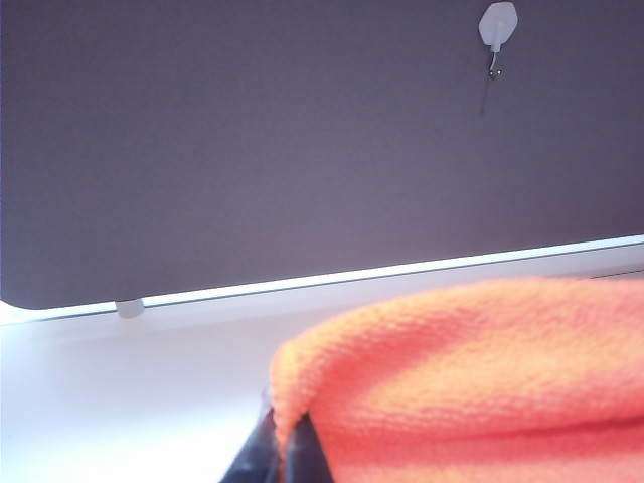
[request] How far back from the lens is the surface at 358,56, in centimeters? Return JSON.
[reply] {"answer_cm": 33.7}
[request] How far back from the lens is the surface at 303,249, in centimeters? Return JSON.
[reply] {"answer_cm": 43.2}
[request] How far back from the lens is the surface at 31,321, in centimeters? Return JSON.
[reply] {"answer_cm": 42.8}
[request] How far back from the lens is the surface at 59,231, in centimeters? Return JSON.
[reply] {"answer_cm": 36.5}
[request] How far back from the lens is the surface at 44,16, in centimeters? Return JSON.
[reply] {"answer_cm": 27.8}
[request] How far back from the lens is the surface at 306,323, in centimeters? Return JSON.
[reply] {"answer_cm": 43.6}
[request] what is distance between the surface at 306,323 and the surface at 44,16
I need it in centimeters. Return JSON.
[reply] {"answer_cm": 30.7}
